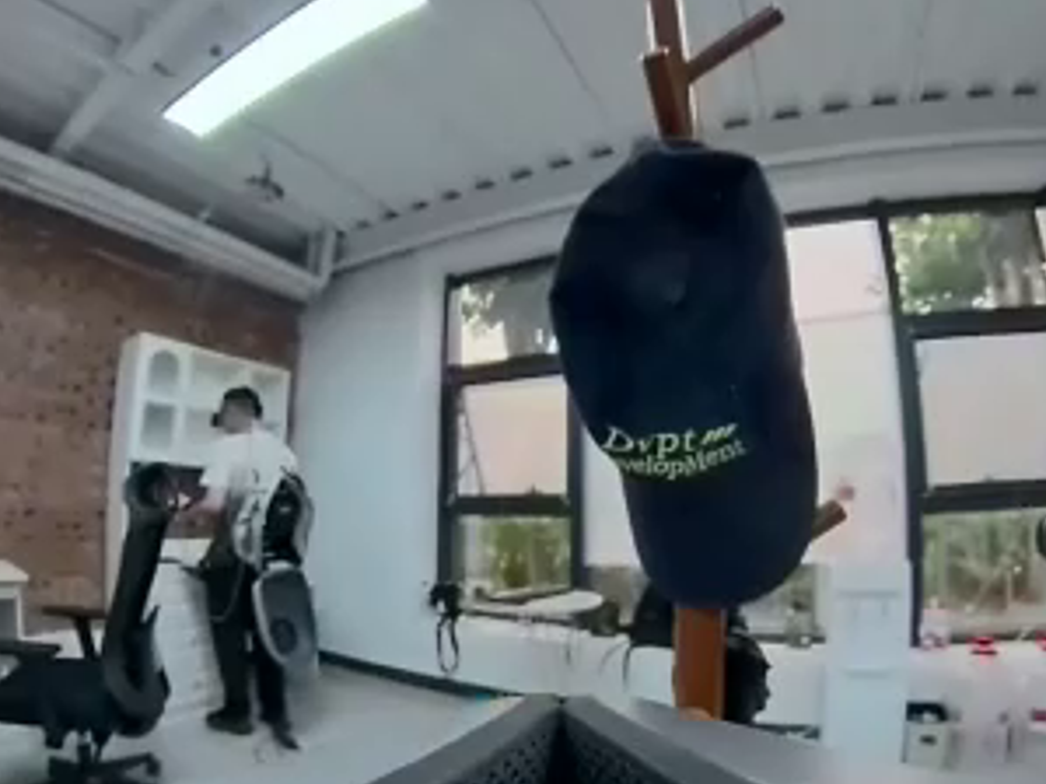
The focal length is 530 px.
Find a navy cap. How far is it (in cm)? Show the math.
Pixel: (676, 320)
Edge pixels: (573, 392), (798, 360)
Apparent span = √((798 − 573)² + (392 − 360)²) = 227 px
Actual span ≈ 12.8 cm
Depth = focal length × actual span / apparent span = 530 × 12.8 / 227 = 29.9 cm
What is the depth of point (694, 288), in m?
0.280
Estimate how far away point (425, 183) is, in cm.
278.9
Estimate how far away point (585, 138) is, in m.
2.406
